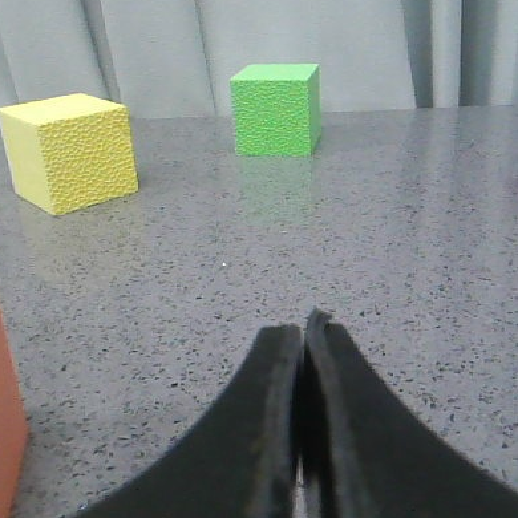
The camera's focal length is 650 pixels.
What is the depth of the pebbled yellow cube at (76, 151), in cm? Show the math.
Actual size ≈ 8.2 cm
Endpoints: (9, 164), (131, 142)
Size in pixels = √((131 − 9)² + (164 − 142)²) = 124 px
Distance from the camera = focal length × actual size ÷ size in pixels = 650 × 8.2 ÷ 124 = 43.0 cm
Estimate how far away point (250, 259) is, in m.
0.346
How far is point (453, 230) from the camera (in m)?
0.370
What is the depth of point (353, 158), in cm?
49.8
